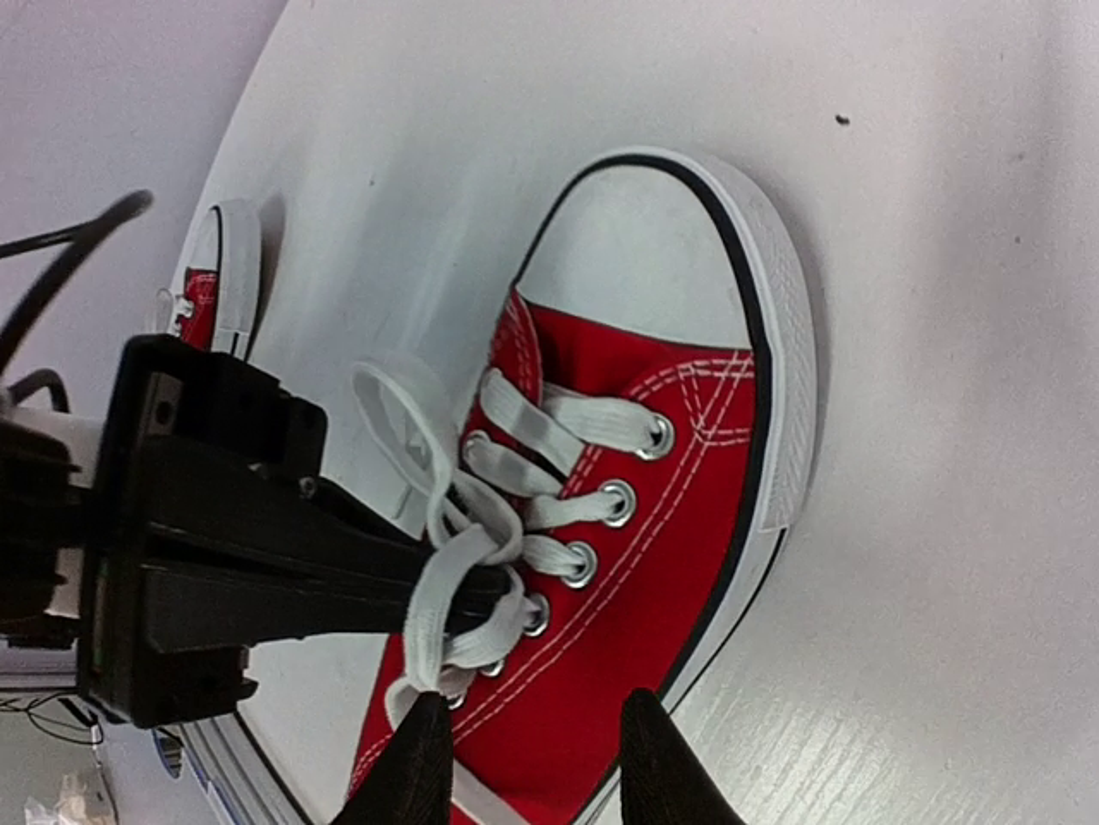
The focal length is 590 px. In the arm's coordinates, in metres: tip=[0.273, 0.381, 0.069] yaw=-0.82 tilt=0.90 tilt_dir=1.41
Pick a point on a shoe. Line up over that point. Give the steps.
Shoe: pixel (627, 468)
Spot straight below the gripper: (647, 670)
Error right in the image ≈ 0.001 m
Error up in the image ≈ 0.045 m
Image right, in the arm's axes = (cos(yaw), sin(yaw)) = (cos(-0.82), sin(-0.82)) = (0.682, -0.731)
Image up, in the arm's axes = (-sin(yaw), cos(yaw)) = (0.731, 0.682)
Move = error right × image right + error up × image up = 0.001 × (0.682, -0.731) + 0.045 × (0.731, 0.682) = (0.034, 0.030) m
New position = tip + move = (0.273, 0.381) + (0.034, 0.030) = (0.307, 0.411) m
Distance to move = √(0.034² + 0.030²) = 0.045 m
Lined up before the move (within 0.02 m)? 0.045 ≥ 0.02, so no
